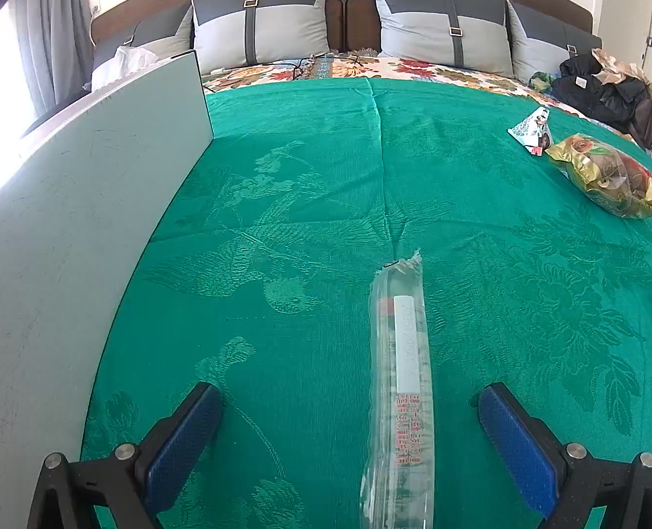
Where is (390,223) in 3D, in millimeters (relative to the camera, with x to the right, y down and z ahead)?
(37, -24, 173)

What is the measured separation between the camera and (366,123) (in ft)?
0.91

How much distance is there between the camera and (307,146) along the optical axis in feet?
0.81

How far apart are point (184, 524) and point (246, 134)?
0.31 m

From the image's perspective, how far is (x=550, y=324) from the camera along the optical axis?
0.12 meters

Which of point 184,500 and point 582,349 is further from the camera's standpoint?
point 582,349

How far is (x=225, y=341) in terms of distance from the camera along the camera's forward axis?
128 millimetres

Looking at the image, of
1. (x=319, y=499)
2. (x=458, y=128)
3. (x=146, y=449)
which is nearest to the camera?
(x=146, y=449)

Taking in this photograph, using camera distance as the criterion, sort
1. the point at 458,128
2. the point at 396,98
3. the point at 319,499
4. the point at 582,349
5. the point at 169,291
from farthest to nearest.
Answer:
the point at 396,98 → the point at 458,128 → the point at 169,291 → the point at 582,349 → the point at 319,499

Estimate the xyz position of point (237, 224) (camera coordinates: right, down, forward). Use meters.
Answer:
(-0.055, -0.025, 0.182)

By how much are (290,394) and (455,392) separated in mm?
66

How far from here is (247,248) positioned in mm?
167

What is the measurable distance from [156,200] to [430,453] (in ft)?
0.71

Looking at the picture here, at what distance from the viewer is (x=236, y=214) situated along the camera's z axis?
7.45 inches

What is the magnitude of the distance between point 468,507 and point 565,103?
125.8cm

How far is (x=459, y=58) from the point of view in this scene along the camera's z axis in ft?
2.91

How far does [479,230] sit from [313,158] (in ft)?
0.45

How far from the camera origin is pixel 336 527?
74 millimetres

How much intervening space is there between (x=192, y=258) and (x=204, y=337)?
5.6 centimetres

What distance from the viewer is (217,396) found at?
10.5 centimetres

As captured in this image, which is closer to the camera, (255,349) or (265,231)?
(255,349)

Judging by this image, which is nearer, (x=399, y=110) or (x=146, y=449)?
(x=146, y=449)

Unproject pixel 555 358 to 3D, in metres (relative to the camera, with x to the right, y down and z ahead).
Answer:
(0.108, 0.042, 0.108)
